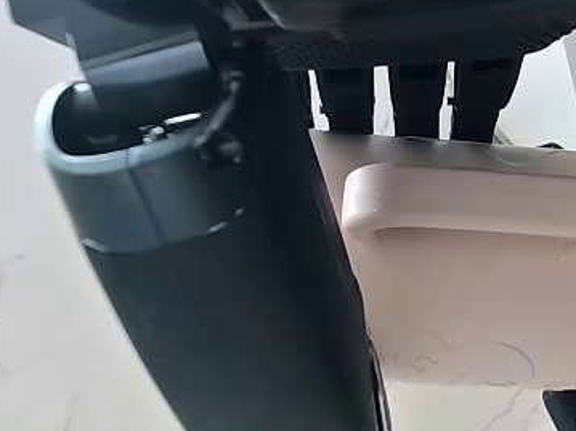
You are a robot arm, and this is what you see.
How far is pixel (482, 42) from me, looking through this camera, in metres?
0.073

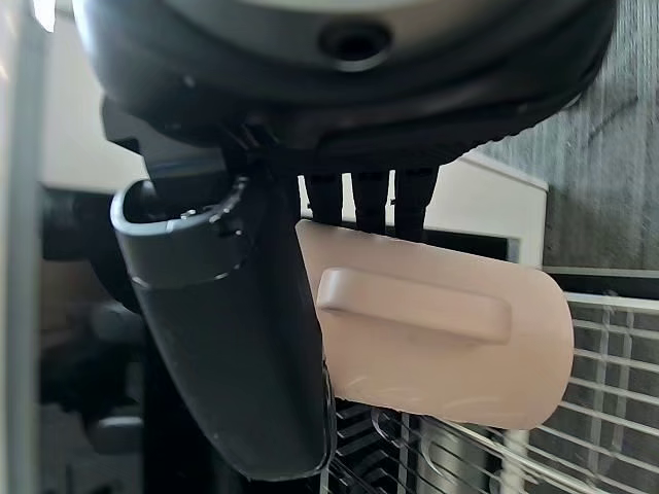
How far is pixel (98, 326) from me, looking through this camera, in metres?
0.157

